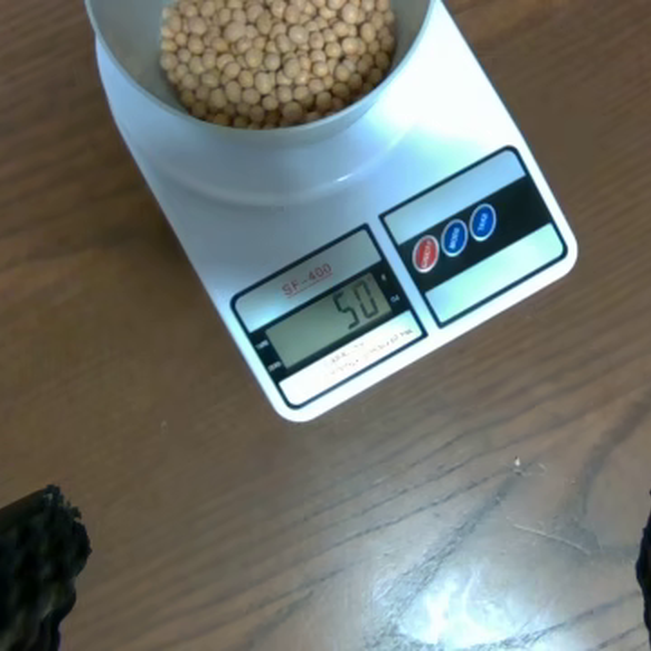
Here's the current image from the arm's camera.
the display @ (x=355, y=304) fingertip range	16 cm
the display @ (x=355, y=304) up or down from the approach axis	down
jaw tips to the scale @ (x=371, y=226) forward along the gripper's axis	17 cm
